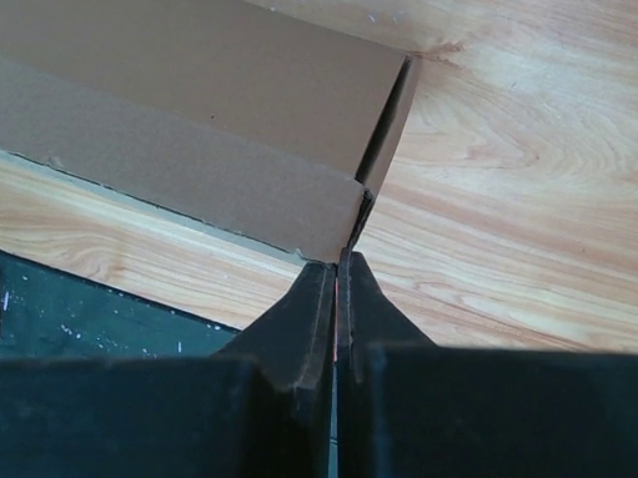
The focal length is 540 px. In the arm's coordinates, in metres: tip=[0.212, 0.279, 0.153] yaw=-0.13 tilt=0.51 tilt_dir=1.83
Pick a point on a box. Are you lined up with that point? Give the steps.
Box: at (124, 90)
Where the gripper would land: (383, 128)
Gap right in the picture ≈ -0.054 m
Gap up in the picture ≈ 0.046 m
Picture right, in the arm's axes = (cos(yaw), sin(yaw)) = (cos(-0.13), sin(-0.13)) = (0.992, -0.130)
Picture up, in the arm's axes = (-sin(yaw), cos(yaw)) = (0.130, 0.992)
Move = gap right × picture right + gap up × picture up = -0.054 × (0.992, -0.130) + 0.046 × (0.130, 0.992) = (-0.048, 0.053) m
New position = tip + move = (0.212, 0.279) + (-0.048, 0.053) = (0.164, 0.332) m
Distance to move = √((-0.048)² + 0.053²) = 0.072 m
Lined up (within 0.02 m)? 0.072 ≥ 0.02, so no
